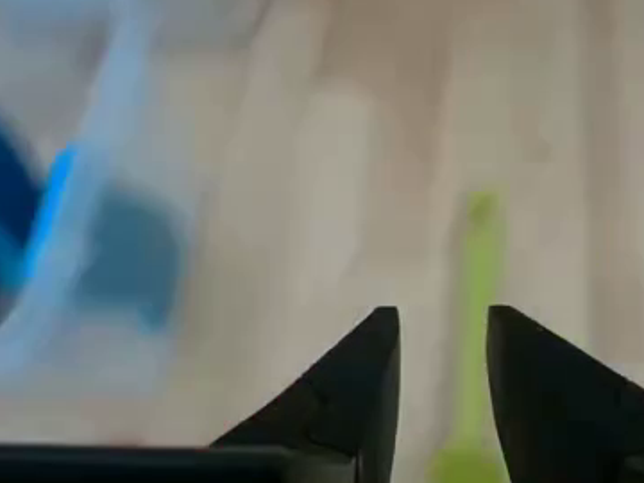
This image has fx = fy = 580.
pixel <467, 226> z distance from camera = 34.8 centimetres
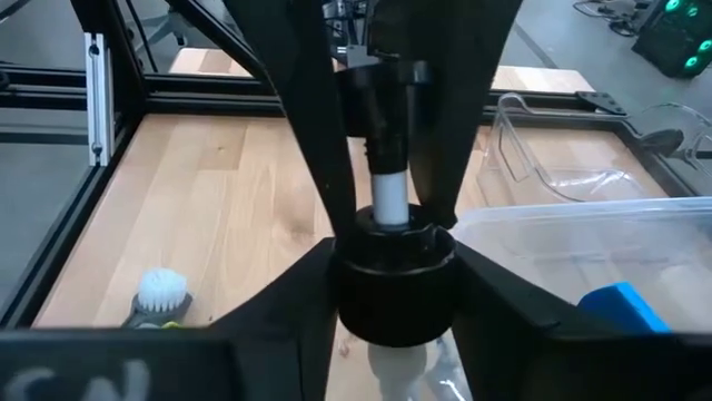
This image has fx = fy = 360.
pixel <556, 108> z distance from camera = 58.8 centimetres
